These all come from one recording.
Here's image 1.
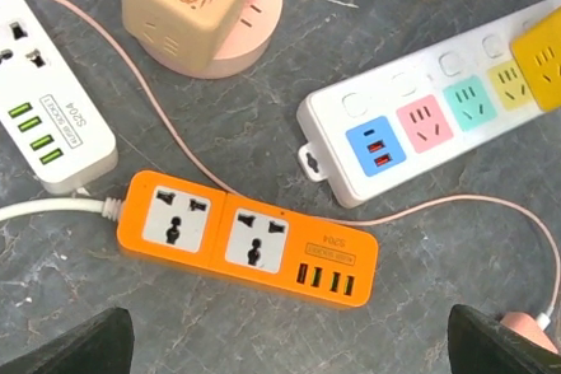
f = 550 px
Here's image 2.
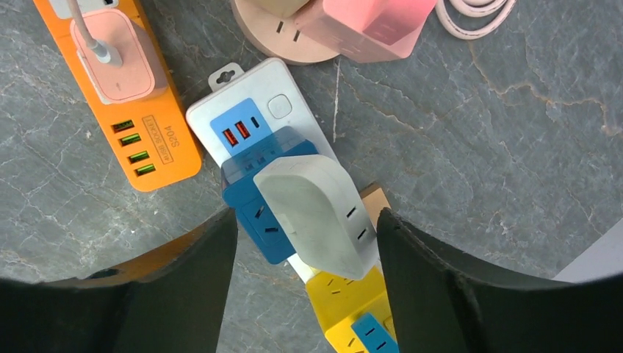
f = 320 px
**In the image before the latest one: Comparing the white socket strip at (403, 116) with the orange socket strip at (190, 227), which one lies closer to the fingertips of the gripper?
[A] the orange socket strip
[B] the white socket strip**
A

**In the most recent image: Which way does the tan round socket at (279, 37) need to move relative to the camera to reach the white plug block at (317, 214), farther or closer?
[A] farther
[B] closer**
B

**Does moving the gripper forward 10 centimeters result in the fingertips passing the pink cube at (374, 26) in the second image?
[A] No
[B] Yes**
B

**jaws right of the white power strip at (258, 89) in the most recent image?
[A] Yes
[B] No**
A

